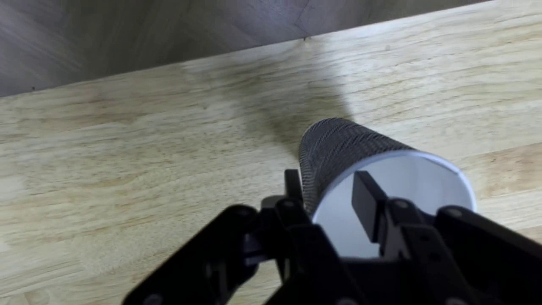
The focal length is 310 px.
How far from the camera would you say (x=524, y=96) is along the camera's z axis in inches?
11.32

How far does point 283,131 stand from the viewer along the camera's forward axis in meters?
0.280

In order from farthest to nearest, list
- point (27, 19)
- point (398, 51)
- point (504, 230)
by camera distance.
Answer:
point (27, 19)
point (398, 51)
point (504, 230)

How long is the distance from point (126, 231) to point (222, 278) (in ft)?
0.792

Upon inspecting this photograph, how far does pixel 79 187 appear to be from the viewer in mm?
283

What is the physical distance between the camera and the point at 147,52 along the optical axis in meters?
0.876

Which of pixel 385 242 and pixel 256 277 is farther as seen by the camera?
pixel 256 277

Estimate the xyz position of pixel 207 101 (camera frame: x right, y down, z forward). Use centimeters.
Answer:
(-5.6, -4.5, 26.5)

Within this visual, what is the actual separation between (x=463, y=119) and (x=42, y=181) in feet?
1.278

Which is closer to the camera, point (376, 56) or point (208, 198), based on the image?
point (376, 56)

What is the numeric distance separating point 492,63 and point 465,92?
0.103 ft

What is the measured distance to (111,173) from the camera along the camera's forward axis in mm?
281

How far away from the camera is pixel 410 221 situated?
11.5cm

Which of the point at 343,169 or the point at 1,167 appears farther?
the point at 1,167

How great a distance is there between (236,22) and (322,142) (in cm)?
65.5

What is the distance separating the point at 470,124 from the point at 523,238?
221 millimetres

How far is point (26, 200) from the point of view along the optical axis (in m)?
0.283

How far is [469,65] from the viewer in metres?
0.273

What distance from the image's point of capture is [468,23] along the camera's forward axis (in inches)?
10.23

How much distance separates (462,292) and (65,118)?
294 mm

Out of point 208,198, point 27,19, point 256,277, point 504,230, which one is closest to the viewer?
point 504,230

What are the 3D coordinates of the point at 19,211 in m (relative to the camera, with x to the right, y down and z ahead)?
(-0.234, 0.053, 0.287)

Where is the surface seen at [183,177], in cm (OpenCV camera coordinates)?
(-8.3, 2.2, 28.8)
